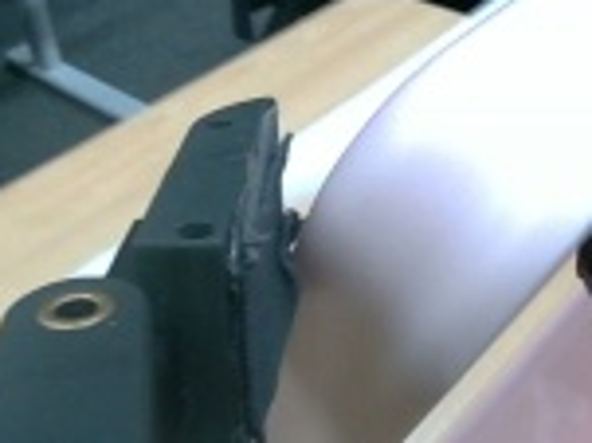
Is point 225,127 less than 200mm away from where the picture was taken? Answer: Yes.
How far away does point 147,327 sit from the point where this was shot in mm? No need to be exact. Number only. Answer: 72
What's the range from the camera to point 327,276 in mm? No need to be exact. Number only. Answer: 94
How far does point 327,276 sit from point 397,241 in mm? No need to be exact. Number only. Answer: 11
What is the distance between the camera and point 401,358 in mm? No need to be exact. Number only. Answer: 88
